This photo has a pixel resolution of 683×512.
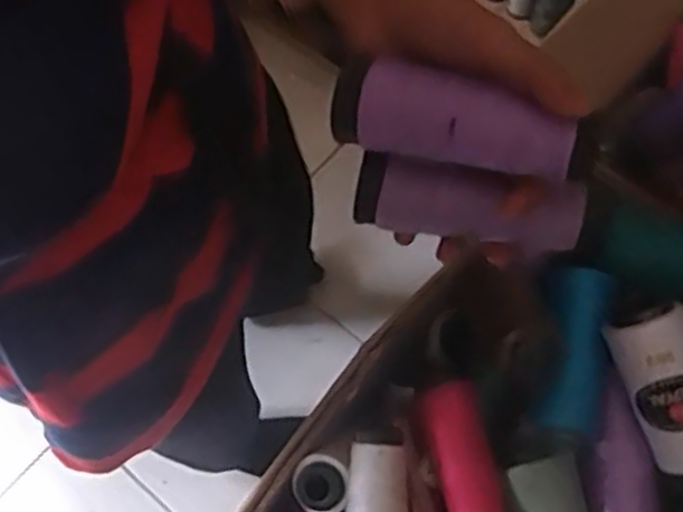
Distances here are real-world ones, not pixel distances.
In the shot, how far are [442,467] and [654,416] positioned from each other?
0.444 ft

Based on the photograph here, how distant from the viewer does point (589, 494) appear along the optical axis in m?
0.533

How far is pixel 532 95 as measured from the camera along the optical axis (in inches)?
13.68

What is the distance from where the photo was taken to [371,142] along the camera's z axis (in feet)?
1.262

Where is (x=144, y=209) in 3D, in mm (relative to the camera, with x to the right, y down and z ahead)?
(-99, -23, 412)

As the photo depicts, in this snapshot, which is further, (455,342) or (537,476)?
(455,342)

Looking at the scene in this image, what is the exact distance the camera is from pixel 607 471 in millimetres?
533

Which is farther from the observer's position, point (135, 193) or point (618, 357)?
point (618, 357)

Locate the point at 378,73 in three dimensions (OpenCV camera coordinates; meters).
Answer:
(0.017, -0.084, 0.376)

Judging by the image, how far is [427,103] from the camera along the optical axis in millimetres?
367

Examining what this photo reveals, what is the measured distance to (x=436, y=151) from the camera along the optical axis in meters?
0.365

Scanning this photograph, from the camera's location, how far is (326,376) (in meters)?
1.305

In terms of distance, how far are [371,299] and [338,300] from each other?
0.066 metres

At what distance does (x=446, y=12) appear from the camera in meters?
0.373

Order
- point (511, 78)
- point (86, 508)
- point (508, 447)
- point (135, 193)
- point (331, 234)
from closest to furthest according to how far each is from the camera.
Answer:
point (511, 78), point (135, 193), point (508, 447), point (86, 508), point (331, 234)

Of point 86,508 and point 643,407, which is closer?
point 643,407

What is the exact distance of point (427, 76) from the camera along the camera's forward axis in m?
0.373

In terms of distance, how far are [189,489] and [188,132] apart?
3.091ft

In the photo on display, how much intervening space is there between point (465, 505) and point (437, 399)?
0.068 m

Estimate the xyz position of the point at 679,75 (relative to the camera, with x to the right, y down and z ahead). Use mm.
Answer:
(307, -164, 755)

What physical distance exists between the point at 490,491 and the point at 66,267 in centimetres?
28.8

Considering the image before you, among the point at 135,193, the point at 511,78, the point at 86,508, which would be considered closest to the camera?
the point at 511,78

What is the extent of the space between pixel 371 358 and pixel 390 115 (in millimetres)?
231
